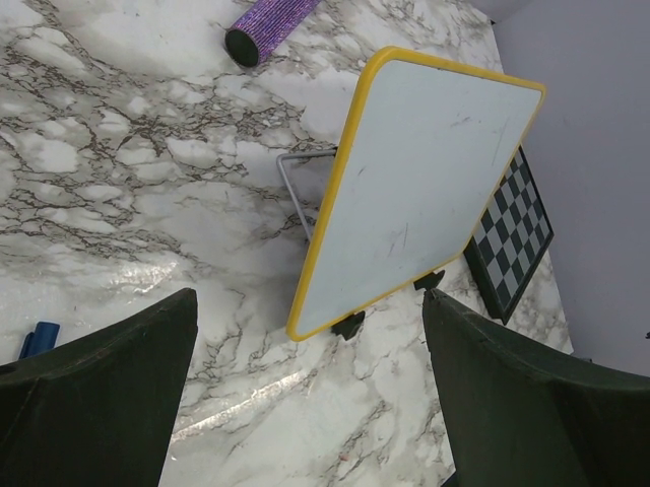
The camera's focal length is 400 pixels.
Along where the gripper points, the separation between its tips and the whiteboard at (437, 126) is sixteen centimetres.
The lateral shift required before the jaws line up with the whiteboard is eight centimetres to the right.
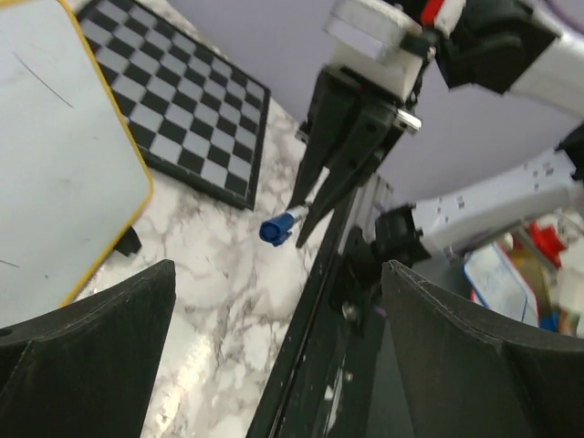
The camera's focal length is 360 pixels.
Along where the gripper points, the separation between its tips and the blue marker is three centimetres.
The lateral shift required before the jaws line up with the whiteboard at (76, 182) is nineteen centimetres to the left.
